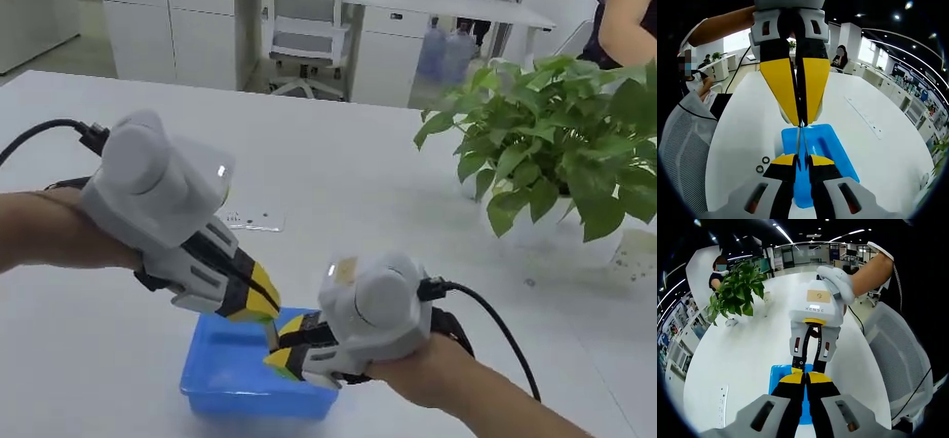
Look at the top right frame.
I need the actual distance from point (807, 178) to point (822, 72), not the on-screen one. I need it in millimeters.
204mm.
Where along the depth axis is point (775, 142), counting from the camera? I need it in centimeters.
23.6cm.
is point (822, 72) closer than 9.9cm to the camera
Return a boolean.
True
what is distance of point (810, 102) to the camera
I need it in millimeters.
65mm.
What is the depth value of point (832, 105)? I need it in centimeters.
39.9cm.
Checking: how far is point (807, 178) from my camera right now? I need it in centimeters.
17.1cm.
